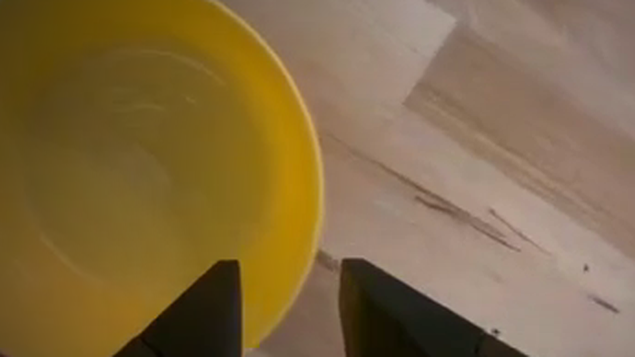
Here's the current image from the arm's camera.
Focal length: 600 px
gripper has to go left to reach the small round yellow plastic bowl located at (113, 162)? Yes.
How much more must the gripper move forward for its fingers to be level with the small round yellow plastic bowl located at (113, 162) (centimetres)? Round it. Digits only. 11
